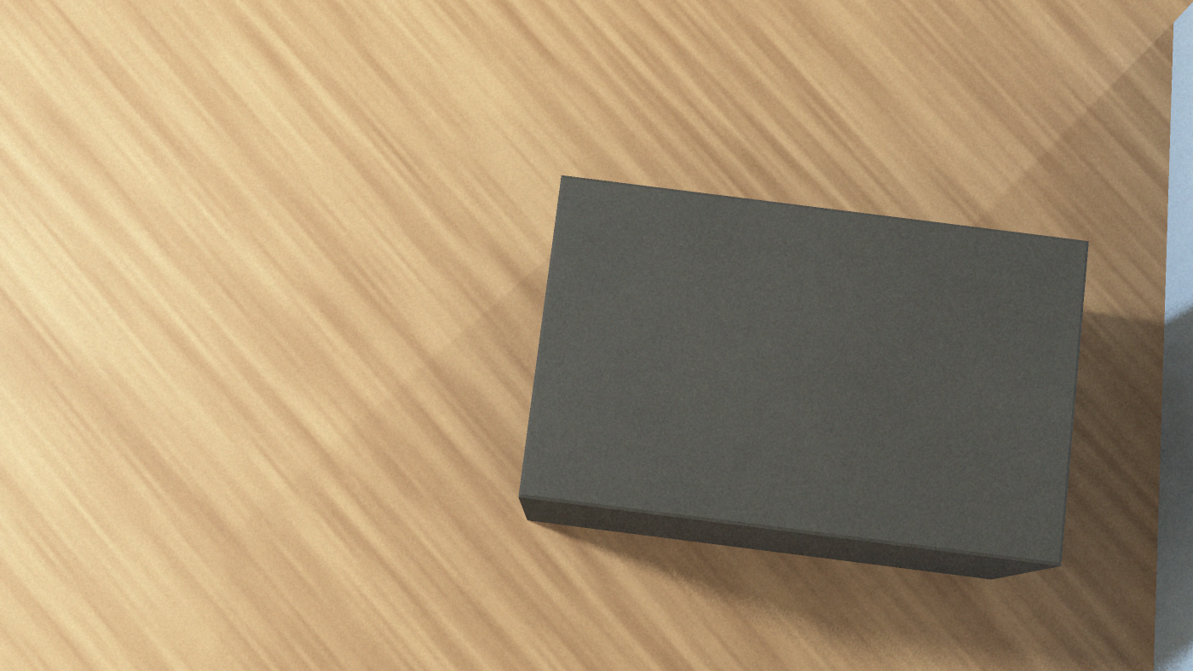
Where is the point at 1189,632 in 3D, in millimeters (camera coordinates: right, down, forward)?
(163, 82, 526)

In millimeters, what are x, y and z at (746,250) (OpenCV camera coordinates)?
(38, -22, 490)

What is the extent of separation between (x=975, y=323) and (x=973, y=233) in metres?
0.023

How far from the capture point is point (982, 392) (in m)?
0.484

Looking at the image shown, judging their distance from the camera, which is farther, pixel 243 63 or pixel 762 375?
pixel 243 63

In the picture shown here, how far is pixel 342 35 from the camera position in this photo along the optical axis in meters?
0.586

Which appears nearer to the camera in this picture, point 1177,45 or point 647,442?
point 647,442

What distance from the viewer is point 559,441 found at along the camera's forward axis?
0.481m

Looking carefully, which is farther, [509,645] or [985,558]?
[509,645]

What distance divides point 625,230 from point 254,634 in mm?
169

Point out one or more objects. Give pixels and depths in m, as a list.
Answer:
- box [805, 381]: 0.484 m

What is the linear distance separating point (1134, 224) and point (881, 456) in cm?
14.7

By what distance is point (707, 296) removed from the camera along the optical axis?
0.488 meters

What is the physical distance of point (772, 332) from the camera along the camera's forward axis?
486 mm

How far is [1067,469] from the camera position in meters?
0.481

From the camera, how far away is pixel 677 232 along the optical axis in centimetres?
49.1

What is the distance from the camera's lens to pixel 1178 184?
1.871 feet

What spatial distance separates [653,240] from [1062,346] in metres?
0.107
